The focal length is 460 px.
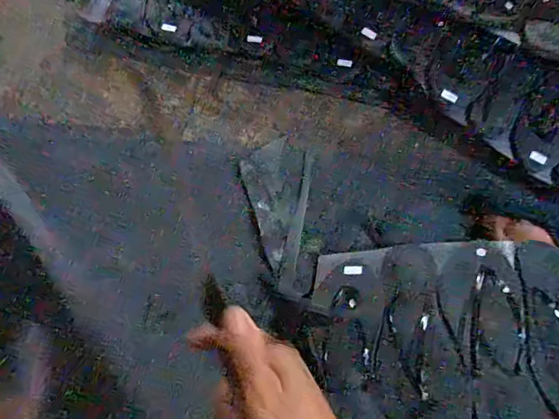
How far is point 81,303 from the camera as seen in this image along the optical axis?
1.881 ft

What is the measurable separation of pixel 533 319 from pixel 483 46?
0.420 m

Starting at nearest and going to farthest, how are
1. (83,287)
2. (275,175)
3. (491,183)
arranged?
1. (83,287)
2. (491,183)
3. (275,175)

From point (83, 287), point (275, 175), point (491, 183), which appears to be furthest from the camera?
point (275, 175)

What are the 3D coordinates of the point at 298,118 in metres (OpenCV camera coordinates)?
(0.032, -0.152, 0.765)

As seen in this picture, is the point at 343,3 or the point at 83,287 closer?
the point at 83,287

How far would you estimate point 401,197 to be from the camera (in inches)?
28.11

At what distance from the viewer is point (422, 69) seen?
0.734 m

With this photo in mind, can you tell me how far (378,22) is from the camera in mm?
748

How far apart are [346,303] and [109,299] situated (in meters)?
0.315

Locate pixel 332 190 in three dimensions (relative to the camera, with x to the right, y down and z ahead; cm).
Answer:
(8.5, -3.0, 73.0)

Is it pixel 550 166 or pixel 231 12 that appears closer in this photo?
pixel 550 166

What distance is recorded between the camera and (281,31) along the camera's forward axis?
776 millimetres

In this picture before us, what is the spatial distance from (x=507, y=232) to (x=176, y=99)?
1.813ft

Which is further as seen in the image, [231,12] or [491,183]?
[231,12]

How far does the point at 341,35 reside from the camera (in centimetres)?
76.2

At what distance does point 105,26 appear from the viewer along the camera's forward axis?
784 mm

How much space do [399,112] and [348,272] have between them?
0.938 ft

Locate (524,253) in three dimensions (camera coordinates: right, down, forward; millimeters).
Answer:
(316, 56, 590)

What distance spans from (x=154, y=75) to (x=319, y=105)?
285 millimetres

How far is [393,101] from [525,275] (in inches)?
13.22

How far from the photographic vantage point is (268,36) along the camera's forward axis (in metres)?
0.779

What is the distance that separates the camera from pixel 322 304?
2.062ft
